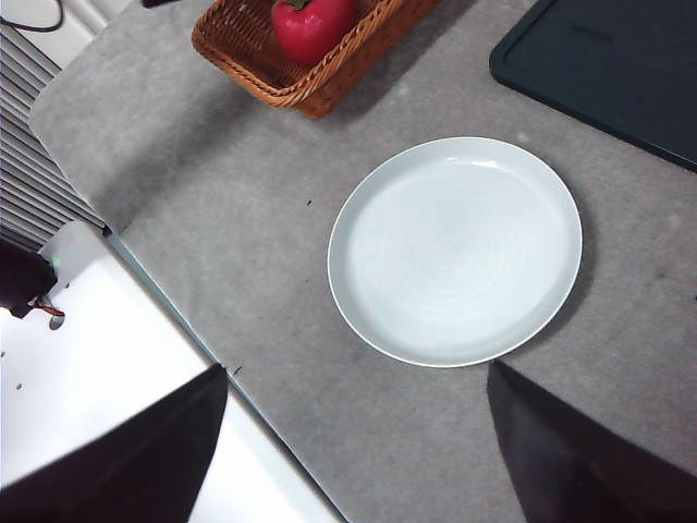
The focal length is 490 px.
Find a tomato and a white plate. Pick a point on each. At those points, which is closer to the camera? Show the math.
Tomato: at (308, 26), depth ≈ 43.4 cm
White plate: at (453, 258), depth ≈ 37.0 cm
Compare the depths: 37.0 < 43.4
Answer: white plate
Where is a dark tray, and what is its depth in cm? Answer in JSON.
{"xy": [611, 62], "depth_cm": 38.7}
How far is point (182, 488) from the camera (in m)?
0.098
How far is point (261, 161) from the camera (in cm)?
48.7
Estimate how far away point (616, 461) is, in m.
0.077
